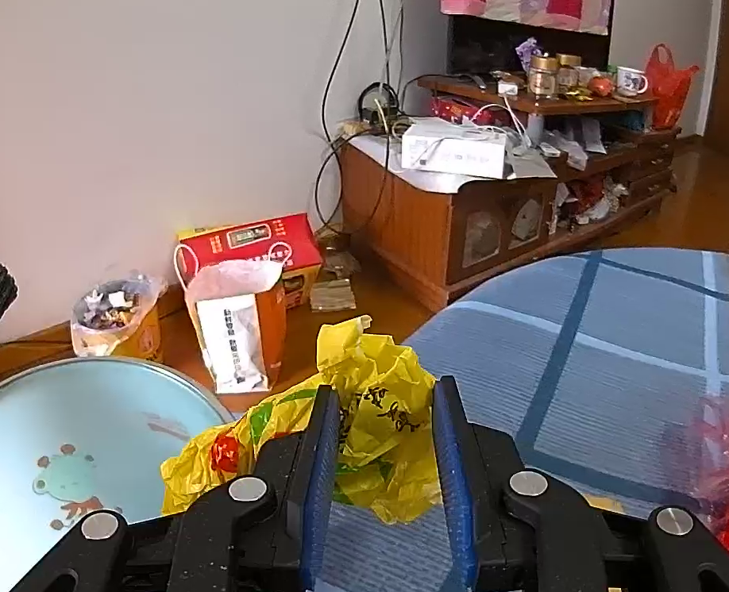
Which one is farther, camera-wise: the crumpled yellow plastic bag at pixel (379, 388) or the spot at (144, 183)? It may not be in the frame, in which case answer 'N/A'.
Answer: The spot at (144, 183)
